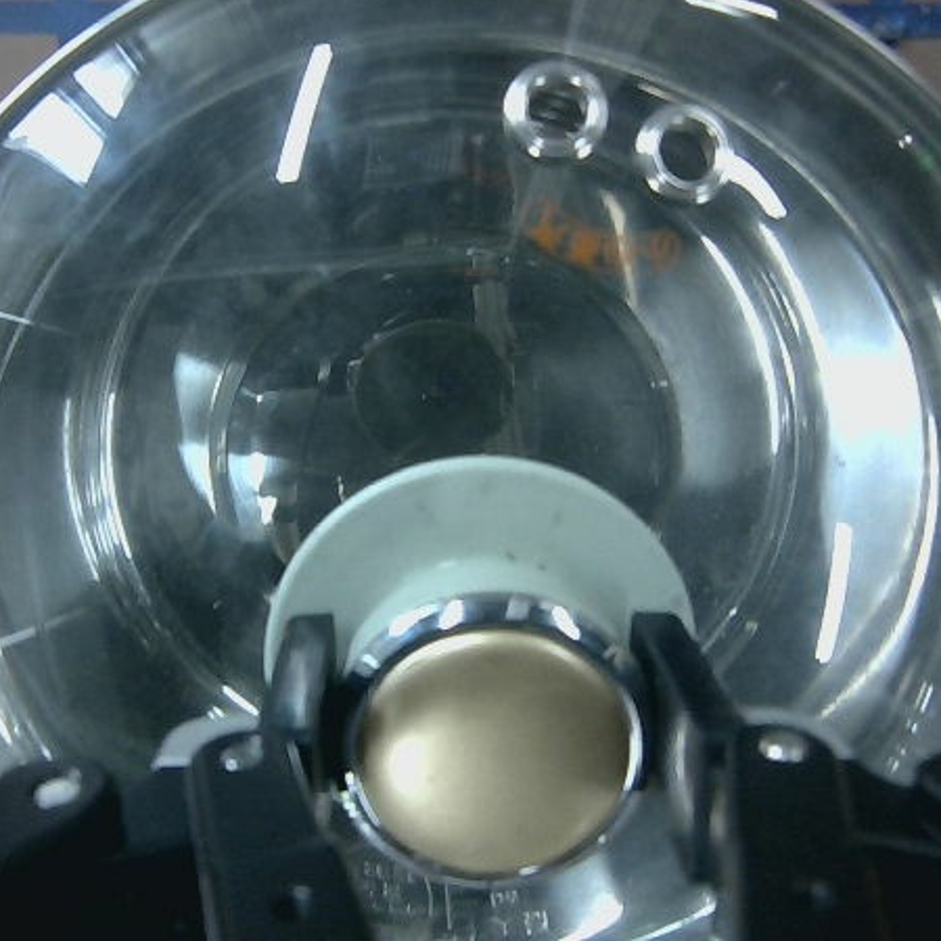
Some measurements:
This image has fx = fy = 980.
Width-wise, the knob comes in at 1.4 in.
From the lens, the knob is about 5.3 in away.
